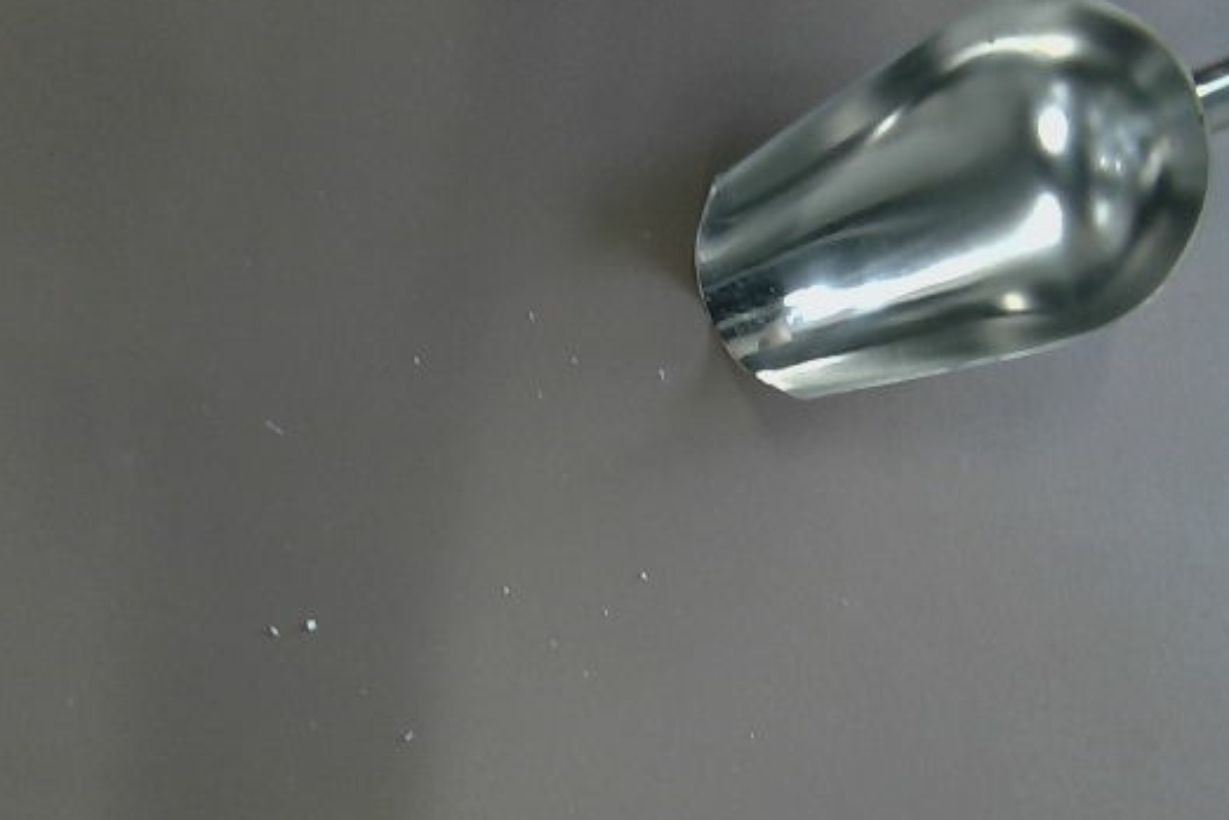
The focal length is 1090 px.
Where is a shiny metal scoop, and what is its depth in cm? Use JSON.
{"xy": [952, 194], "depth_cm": 32.6}
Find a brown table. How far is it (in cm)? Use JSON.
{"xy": [650, 665], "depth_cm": 34.4}
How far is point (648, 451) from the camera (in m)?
0.341
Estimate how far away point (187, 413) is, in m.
0.328
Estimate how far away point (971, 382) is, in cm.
35.1
